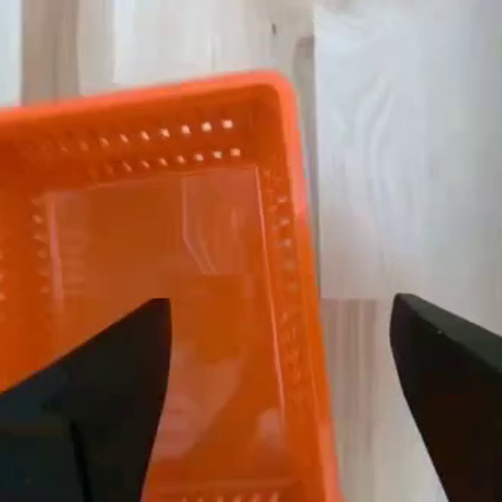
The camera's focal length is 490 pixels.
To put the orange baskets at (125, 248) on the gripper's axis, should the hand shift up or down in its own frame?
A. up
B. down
B
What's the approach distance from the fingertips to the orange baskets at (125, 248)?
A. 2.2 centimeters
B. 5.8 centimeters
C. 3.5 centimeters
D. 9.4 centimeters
D
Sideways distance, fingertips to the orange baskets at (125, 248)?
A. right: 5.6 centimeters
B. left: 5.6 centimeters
B
